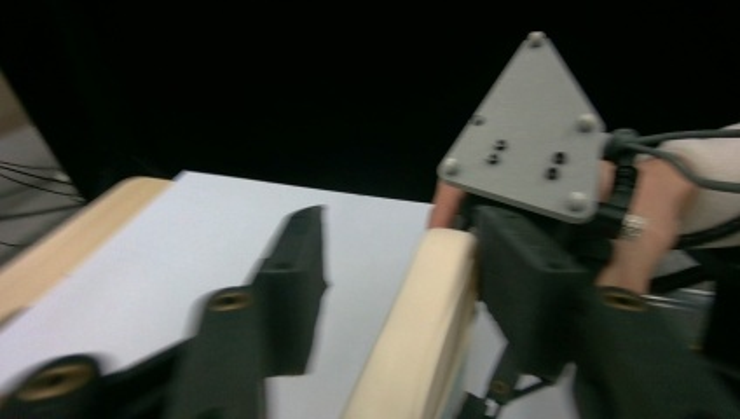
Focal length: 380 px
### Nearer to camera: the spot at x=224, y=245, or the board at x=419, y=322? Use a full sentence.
Of the spot at x=224, y=245 and the board at x=419, y=322, the camera is closer to the board at x=419, y=322.

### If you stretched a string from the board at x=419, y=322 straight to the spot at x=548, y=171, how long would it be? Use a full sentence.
A straight line from the board at x=419, y=322 to the spot at x=548, y=171 would be 7.6 cm long.

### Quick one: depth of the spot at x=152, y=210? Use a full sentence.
In this image, the depth of the spot at x=152, y=210 is roughly 44.9 cm.

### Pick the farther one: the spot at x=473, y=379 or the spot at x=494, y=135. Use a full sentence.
Measured from the camera, the farther of the spot at x=473, y=379 and the spot at x=494, y=135 is the spot at x=473, y=379.

